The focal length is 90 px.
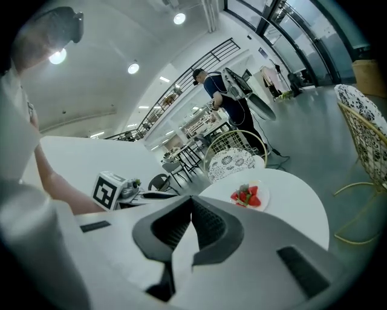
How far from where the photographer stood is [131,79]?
10.920ft

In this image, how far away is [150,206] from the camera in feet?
0.231

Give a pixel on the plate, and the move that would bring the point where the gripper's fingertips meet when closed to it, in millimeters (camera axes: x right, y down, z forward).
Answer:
[262,195], offset (207, 72, 105)

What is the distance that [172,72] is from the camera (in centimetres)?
381.5

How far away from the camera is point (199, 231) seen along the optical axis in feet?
0.267

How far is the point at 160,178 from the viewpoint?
7.080ft

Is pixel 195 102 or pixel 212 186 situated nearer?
pixel 212 186

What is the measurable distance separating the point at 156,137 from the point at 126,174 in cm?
355.9

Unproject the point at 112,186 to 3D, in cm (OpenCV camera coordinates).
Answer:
(-15.5, 6.6, 13.5)

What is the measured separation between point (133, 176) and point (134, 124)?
473.6 cm

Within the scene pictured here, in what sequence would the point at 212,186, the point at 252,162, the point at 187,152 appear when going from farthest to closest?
the point at 187,152
the point at 252,162
the point at 212,186

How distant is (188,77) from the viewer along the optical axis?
388.6 cm

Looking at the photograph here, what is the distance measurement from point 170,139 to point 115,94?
411.5 cm

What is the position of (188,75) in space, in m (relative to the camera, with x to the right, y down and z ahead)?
(-0.242, -3.881, 3.843)

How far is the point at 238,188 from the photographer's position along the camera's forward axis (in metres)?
0.312

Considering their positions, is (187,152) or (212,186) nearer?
(212,186)

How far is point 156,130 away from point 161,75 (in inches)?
122.02

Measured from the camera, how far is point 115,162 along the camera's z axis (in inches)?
89.93
